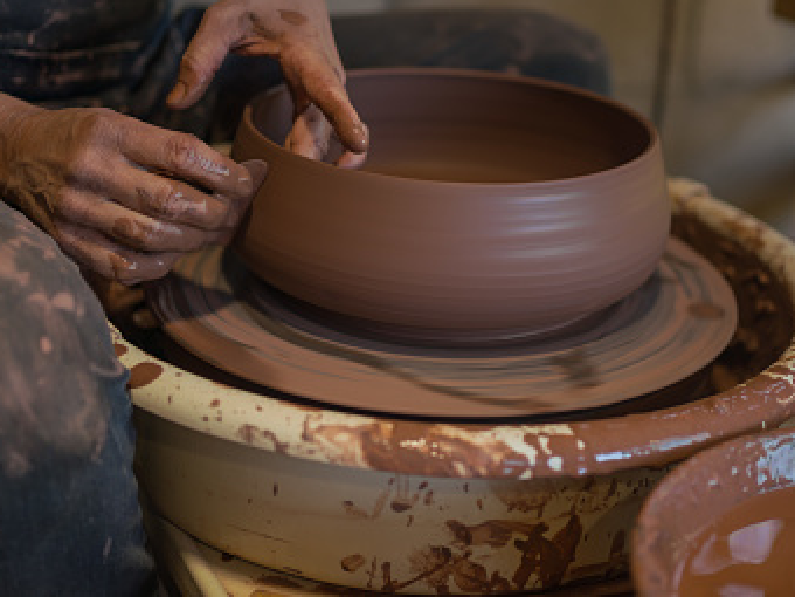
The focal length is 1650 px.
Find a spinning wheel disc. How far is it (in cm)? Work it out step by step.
Location: (447, 371)
Edges: (167, 333), (723, 347)
Apparent size = √((723 − 167)² + (347 − 333)²) = 556 px
True size ≈ 34.1 cm
Distance from the camera = focal length × true size / apparent size = 1650 × 34.1 / 556 = 101.2 cm
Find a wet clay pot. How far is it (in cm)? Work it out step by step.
Location: (459, 204)
Edges: (253, 209), (665, 200)
Apparent size = √((665 − 253)² + (209 − 200)²) = 412 px
True size ≈ 24.5 cm
Distance from the camera = focal length × true size / apparent size = 1650 × 24.5 / 412 = 98.1 cm
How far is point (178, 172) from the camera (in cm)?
94.2
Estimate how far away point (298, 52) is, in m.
1.07
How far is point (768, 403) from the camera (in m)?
0.92
